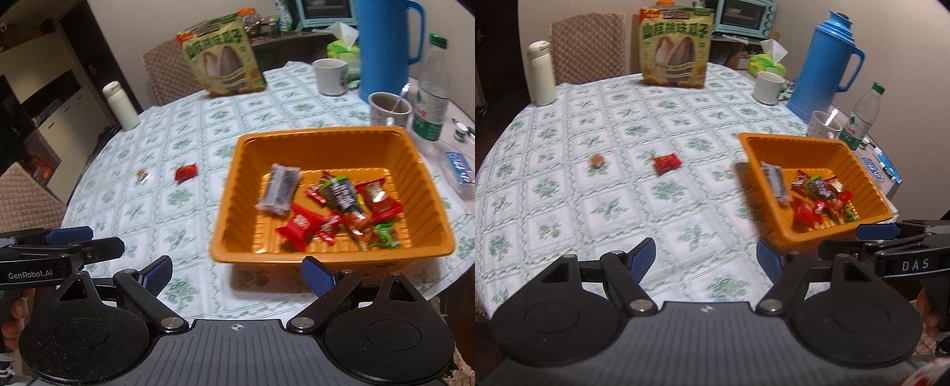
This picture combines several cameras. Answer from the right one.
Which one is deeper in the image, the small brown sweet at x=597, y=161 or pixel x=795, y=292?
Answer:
I think the small brown sweet at x=597, y=161.
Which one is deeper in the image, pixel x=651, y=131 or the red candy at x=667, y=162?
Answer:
I think pixel x=651, y=131.
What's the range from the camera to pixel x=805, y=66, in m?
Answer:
Its depth is about 0.521 meters.
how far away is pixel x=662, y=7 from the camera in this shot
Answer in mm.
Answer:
Roughly 412 millimeters from the viewpoint.
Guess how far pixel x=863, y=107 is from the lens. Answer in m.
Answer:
Roughly 0.405 meters.
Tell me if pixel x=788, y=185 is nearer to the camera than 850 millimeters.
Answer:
yes
